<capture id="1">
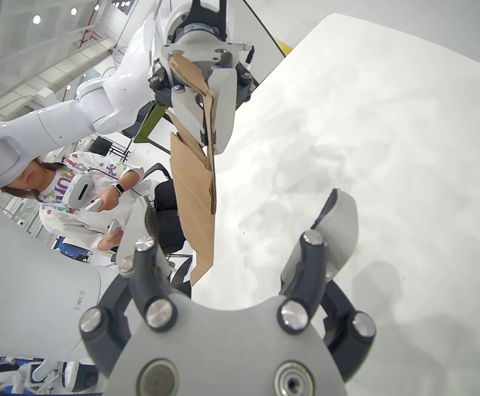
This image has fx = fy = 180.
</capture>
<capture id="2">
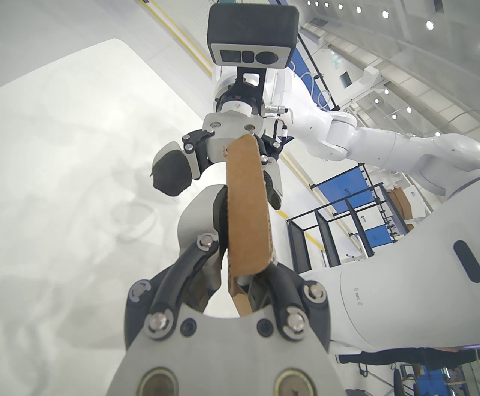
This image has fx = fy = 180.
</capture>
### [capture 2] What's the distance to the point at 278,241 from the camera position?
About 201.4 centimetres.

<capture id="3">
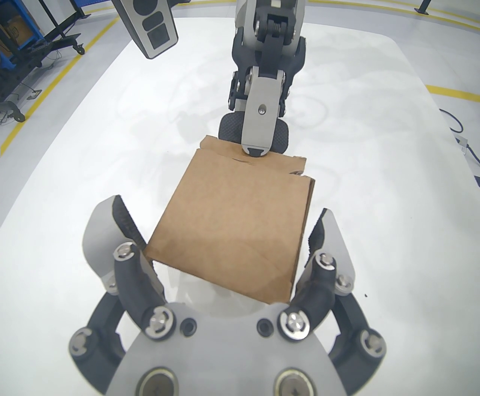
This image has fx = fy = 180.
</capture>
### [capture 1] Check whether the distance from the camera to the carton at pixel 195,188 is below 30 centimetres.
Yes.

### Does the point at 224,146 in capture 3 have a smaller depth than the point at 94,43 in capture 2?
Yes.

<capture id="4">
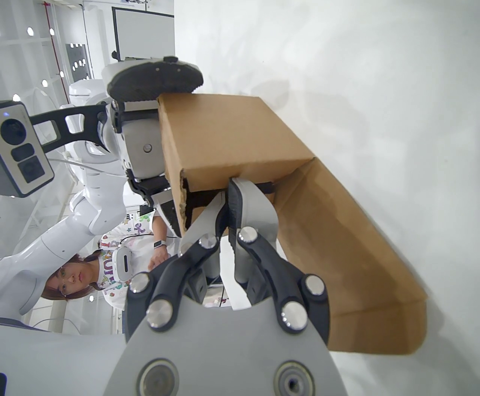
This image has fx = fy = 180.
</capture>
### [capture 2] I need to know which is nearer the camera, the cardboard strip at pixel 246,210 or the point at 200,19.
The cardboard strip at pixel 246,210.

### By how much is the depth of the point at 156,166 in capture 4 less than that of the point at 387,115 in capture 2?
422.0 centimetres.

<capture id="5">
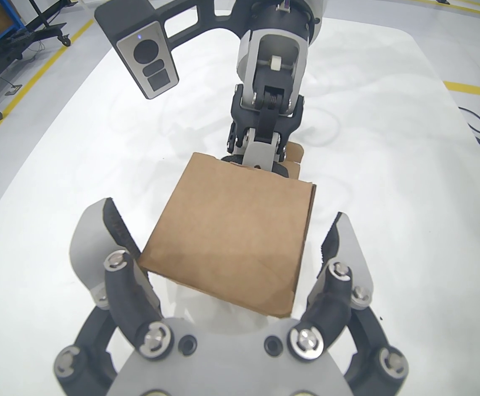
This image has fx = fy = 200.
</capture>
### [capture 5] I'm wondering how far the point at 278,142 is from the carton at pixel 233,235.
About 7.5 centimetres.

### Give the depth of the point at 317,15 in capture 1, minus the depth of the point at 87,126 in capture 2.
126.4 centimetres.

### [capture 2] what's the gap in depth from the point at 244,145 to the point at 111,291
About 10.7 centimetres.

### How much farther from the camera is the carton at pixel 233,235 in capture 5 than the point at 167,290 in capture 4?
4.3 centimetres.

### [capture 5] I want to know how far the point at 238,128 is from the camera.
About 14.2 centimetres.

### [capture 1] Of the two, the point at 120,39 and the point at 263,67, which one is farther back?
The point at 120,39.

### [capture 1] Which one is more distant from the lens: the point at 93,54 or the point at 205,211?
The point at 93,54.

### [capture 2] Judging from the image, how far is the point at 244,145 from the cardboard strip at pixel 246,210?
About 4.6 centimetres.

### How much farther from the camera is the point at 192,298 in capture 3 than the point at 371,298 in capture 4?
7.6 centimetres.

